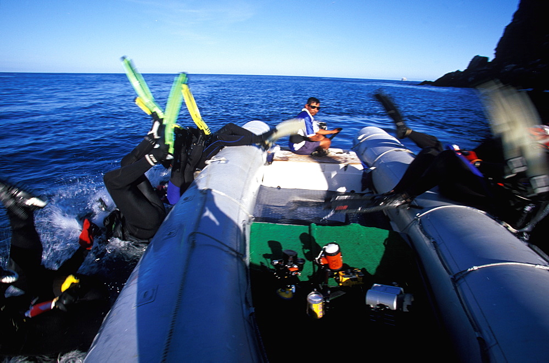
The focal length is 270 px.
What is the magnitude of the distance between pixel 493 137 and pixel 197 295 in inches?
157

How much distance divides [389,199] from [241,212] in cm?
180

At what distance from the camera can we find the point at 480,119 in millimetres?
16906

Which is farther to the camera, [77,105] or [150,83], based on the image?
[150,83]

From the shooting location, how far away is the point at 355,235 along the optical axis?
300 centimetres

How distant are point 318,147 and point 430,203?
9.03 ft

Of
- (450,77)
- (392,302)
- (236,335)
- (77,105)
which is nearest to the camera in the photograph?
(236,335)

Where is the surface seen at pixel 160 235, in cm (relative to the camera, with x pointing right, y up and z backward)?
(-111, -53, -262)

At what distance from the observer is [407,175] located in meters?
3.45

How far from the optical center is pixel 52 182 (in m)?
6.87

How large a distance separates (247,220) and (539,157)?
2.90 metres

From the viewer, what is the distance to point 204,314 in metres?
1.72

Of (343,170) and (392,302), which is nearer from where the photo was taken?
(392,302)

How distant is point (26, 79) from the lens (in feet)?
142

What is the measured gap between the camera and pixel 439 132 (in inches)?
473

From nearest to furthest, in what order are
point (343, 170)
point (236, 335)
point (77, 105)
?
point (236, 335)
point (343, 170)
point (77, 105)

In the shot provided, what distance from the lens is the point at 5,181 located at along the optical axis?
259 cm

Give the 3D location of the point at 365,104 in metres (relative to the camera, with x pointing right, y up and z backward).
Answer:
(7.20, 6.08, -21.20)

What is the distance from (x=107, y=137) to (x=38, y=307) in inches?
387

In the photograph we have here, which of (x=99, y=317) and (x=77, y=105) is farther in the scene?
(x=77, y=105)

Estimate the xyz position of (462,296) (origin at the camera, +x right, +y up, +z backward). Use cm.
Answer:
(141, -86, -202)

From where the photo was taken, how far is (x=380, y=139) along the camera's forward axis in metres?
6.19

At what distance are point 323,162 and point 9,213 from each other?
4261 millimetres
